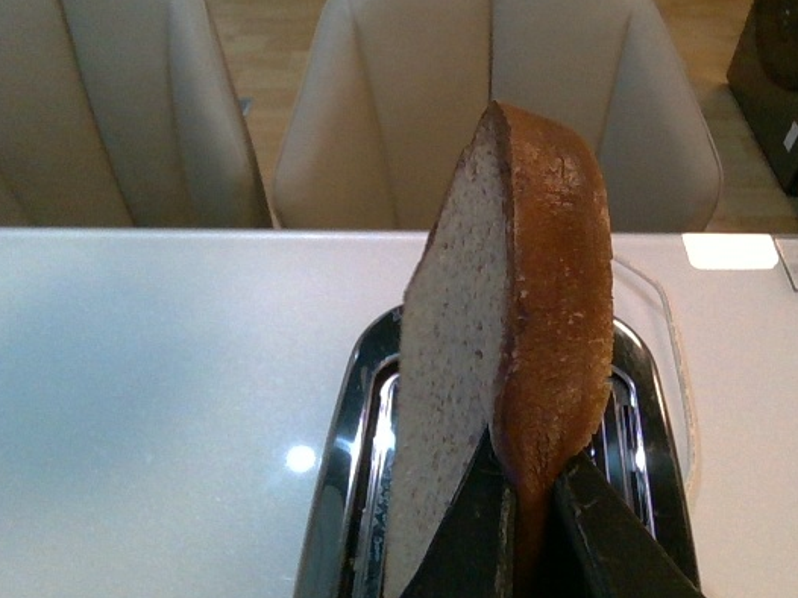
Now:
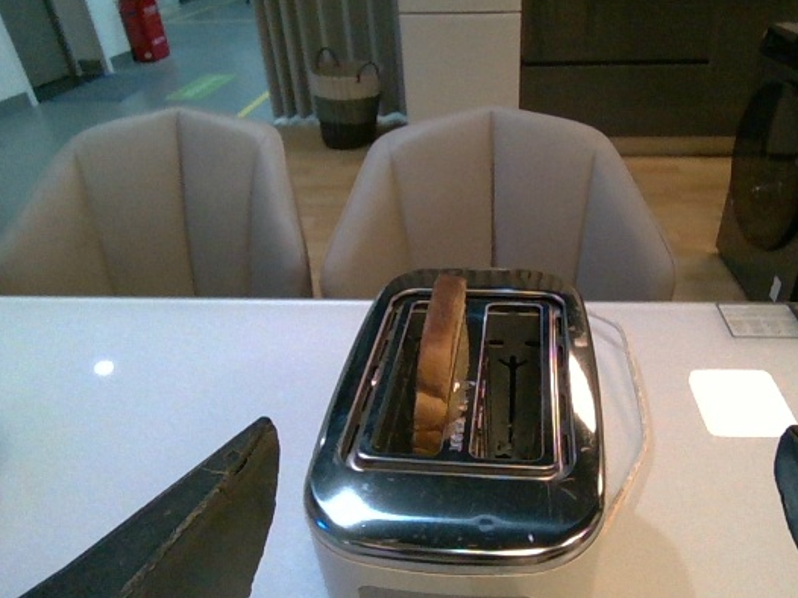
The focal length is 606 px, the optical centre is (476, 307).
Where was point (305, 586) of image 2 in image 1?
out of view
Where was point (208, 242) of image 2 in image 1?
[123, 129]
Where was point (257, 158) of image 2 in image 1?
[169, 17]
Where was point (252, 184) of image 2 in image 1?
[168, 55]
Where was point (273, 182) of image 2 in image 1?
[196, 55]
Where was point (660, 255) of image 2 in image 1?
[706, 164]
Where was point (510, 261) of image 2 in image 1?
hidden
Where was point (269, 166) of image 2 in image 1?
[187, 29]
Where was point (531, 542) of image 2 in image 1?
out of view
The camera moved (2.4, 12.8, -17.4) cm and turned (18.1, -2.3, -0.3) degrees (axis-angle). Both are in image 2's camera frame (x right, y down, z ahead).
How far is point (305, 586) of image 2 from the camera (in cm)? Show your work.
Same point in image 1: out of view, so can't triangulate
Depth by eye: about 45.2 cm
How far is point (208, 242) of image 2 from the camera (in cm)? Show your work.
Same point in image 1: (123, 129)
Lens distortion: small
Corrected for the turn = (123, 129) rotated by (-18.1, 2.3, 0.3) degrees = (169, 325)
Parallax in y = 325 - 242 = 83 px
Pixels from centre = 325 - 307 = 18 px
Depth = (focal length * move down - pixels from centre * move ahead) / parallax = (606 * 12.8 - 18 * (-17.4)) / 83 = (7756.8 - (-313.2)) / 83 = 8070 / 83 = 97.2 cm
